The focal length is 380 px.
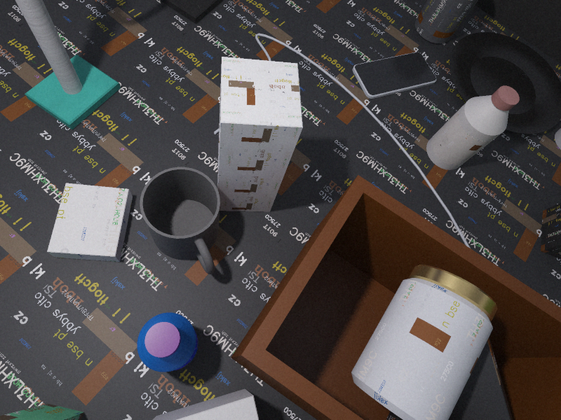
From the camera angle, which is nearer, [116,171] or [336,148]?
[116,171]

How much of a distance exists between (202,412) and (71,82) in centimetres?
44.5

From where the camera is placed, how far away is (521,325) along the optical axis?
0.395 m

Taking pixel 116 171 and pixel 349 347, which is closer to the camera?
pixel 349 347

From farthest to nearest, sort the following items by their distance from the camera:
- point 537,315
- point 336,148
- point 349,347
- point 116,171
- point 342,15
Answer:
point 342,15 > point 336,148 > point 116,171 > point 349,347 > point 537,315

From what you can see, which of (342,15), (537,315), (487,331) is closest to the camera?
(487,331)

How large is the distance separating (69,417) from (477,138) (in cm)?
58.6

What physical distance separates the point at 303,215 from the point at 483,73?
461 mm

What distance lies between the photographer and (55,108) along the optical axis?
1.695 feet

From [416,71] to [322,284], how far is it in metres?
0.422

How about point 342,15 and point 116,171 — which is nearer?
point 116,171

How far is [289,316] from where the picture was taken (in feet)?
1.567

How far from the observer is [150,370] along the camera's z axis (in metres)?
0.432

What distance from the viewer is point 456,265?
377 millimetres

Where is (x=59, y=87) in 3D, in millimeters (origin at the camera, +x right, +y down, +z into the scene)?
(-308, -171, 529)

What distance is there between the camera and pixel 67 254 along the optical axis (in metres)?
0.444

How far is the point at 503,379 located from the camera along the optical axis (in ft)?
1.497

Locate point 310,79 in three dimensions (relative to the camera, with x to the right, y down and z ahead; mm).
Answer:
(50, -218, 630)

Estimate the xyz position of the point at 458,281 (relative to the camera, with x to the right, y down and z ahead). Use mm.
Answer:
(153, 61, 326)

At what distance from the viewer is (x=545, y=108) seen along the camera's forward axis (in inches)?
26.92

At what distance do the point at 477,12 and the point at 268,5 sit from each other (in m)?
0.434

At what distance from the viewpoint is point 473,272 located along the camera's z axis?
37.0 centimetres

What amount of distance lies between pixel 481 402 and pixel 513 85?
23.23 inches
